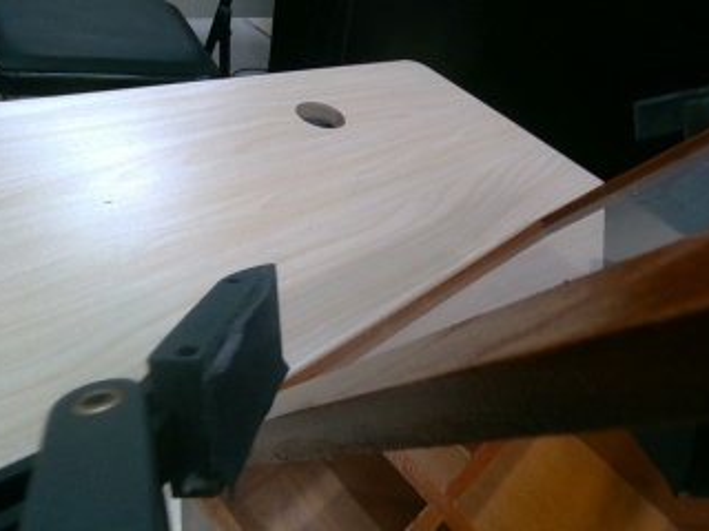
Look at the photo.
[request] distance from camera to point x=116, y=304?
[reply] 26.4 centimetres
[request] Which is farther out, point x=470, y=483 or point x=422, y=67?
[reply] Point x=422, y=67
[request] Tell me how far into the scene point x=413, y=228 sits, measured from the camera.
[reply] 38.1 centimetres
